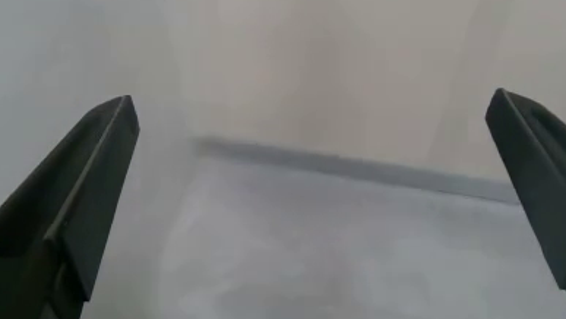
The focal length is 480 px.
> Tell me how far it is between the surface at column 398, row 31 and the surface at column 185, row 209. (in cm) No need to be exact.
49 centimetres
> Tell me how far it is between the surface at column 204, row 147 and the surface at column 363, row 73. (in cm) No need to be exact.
36 centimetres
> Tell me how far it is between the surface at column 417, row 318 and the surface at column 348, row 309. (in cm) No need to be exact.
11 centimetres
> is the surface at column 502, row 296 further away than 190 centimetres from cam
no
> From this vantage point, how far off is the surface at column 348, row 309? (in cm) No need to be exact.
77 centimetres
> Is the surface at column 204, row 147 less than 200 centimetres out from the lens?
yes
